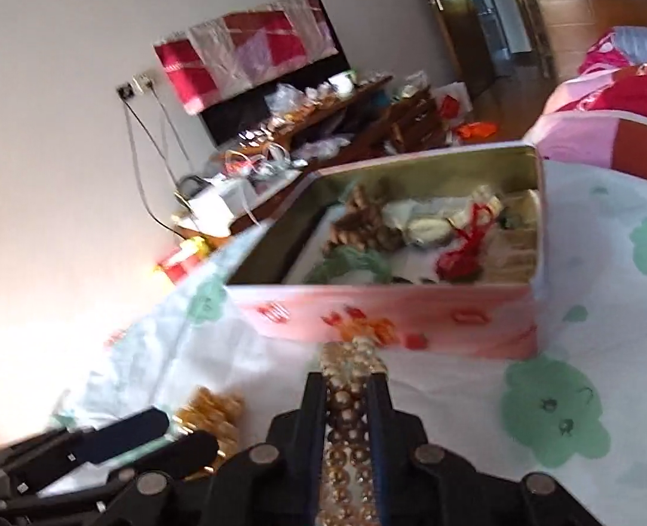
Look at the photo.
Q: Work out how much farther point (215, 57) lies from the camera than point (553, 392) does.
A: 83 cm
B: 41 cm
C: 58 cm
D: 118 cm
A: D
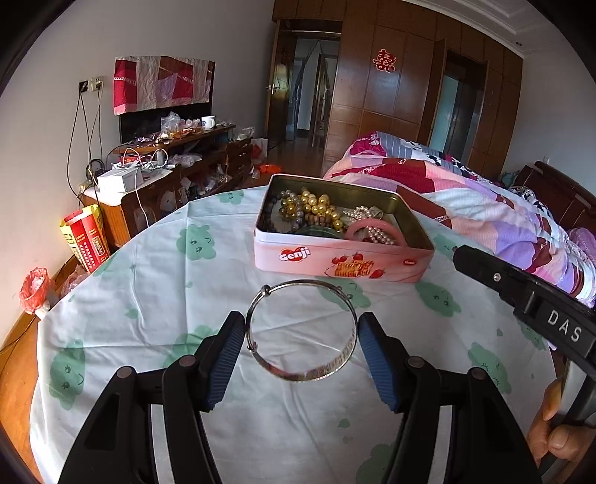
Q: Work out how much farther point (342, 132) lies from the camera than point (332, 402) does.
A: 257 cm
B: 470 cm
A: A
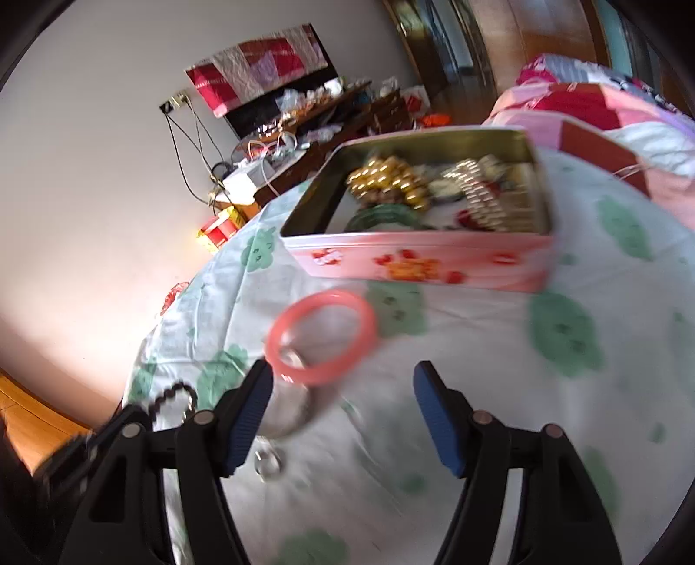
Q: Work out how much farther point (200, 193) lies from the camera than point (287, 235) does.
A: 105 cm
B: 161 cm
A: A
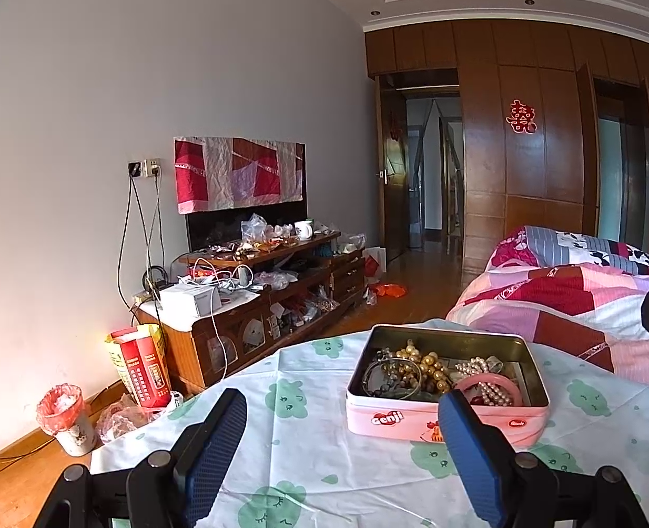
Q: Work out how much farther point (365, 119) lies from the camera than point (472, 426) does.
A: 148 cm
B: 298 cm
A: B
